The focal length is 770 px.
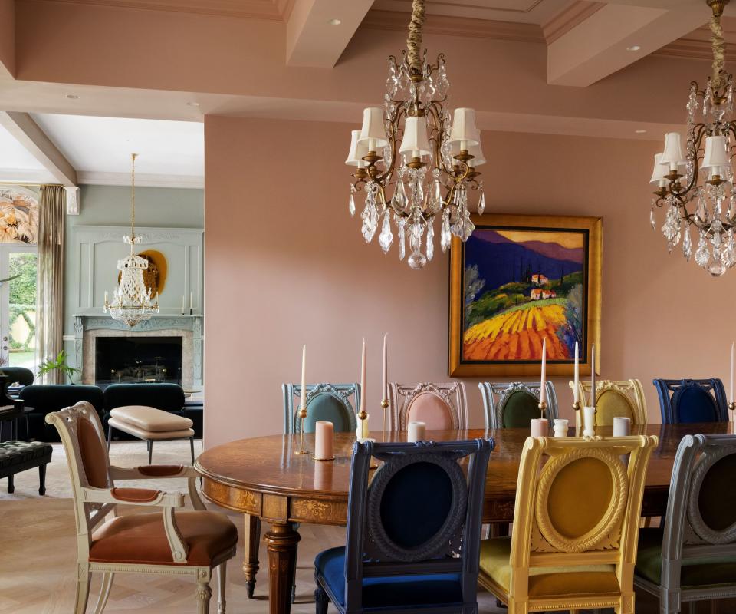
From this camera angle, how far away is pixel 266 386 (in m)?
5.36

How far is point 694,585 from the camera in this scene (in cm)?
270

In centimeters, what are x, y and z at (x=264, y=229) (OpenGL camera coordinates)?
(-72, 54, -536)

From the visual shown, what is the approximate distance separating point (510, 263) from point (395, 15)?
1.92 m

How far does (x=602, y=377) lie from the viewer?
5895mm

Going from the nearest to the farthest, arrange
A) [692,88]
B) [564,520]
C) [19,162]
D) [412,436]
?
[564,520]
[412,436]
[692,88]
[19,162]

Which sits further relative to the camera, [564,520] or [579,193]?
[579,193]

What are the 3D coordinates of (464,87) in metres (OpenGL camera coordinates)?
(0.64, 1.47, -5.16)

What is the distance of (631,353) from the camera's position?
234 inches

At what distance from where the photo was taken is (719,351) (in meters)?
6.11

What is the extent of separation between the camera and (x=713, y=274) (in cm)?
388

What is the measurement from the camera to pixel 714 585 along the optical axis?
2.70 metres

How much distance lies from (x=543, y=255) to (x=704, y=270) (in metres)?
1.40

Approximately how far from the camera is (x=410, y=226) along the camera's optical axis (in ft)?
10.6

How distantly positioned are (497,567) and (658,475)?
0.74m

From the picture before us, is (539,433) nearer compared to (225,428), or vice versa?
(539,433)

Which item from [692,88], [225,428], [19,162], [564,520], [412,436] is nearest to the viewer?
[564,520]

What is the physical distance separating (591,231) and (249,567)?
3594 mm

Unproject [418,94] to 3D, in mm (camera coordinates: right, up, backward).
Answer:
(215, 909, -3305)

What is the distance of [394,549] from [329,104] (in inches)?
133

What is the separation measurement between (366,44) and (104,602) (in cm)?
365

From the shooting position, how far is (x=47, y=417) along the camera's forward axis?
2.81m

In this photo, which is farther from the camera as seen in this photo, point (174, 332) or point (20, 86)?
point (174, 332)
